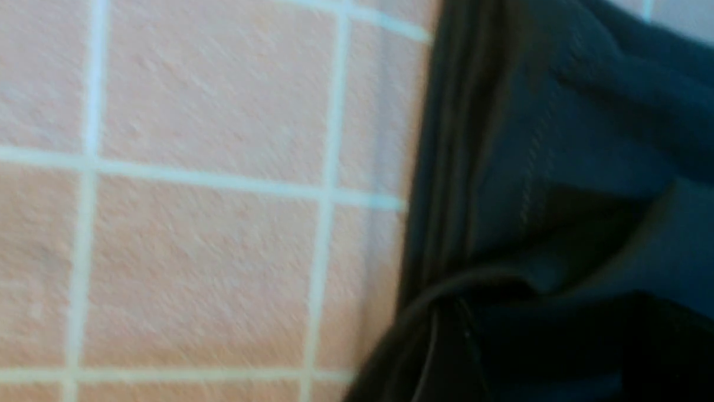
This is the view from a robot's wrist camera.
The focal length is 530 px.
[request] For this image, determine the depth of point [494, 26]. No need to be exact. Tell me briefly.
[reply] Estimated at 127 mm.
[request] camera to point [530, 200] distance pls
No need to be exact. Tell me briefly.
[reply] 129 mm or so.
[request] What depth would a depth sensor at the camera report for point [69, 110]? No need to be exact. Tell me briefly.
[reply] Close to 99 mm.
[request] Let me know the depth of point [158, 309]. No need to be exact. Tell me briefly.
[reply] I'd say 108 mm.
